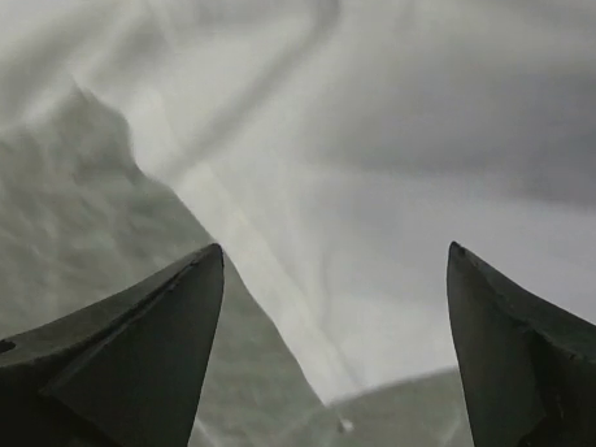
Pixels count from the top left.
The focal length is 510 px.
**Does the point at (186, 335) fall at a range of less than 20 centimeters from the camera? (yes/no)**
Yes

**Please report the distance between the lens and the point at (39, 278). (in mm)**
About 265 millimeters.

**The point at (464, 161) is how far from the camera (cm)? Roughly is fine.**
Depth: 16 centimeters.

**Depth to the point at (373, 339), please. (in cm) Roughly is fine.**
It's 22 centimeters away.

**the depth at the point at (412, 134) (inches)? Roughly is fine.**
That's 6 inches.

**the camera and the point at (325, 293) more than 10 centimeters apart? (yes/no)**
Yes

